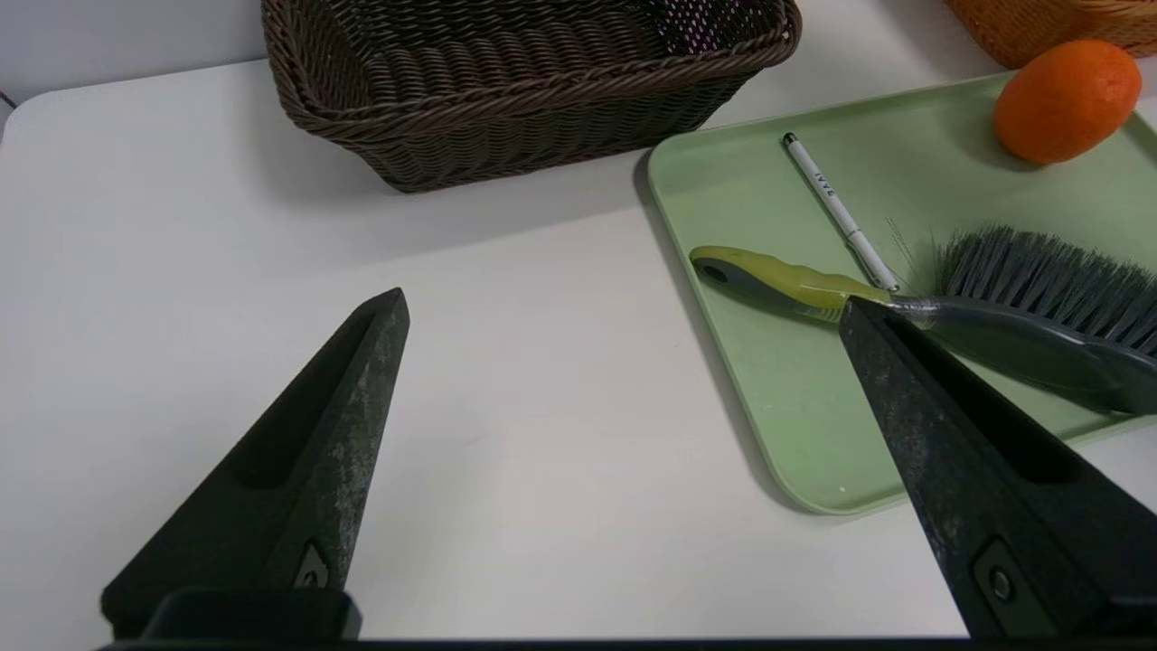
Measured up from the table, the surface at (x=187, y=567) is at 0.248 meters.
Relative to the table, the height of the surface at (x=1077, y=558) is 0.248 meters.
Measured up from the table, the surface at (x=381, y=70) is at 0.016 meters.
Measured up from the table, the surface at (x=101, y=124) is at 0.000 meters.
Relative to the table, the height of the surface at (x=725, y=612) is 0.000 meters.
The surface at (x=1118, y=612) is 0.249 meters above the table.
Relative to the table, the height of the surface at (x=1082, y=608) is 0.247 meters.
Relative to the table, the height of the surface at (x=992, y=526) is 0.236 meters.
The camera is 0.316 meters above the table.
